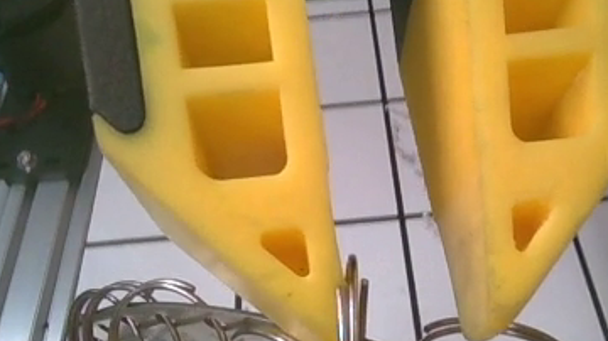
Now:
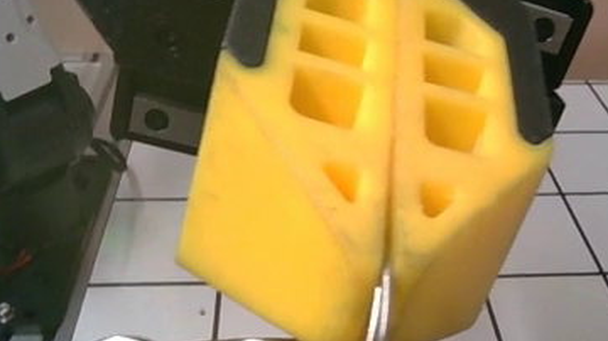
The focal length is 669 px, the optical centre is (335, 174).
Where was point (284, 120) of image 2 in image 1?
moved
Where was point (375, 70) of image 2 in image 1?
moved
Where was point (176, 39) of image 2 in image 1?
moved
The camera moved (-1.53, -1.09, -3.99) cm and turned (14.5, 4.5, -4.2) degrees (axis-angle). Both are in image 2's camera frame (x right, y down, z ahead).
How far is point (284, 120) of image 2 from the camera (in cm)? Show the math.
Match in image 1: it moved, so can't triangulate
Depth ≈ 8.5 cm
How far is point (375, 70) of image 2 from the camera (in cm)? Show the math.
Match in image 1: it moved, so can't triangulate
Depth ≈ 9.7 cm
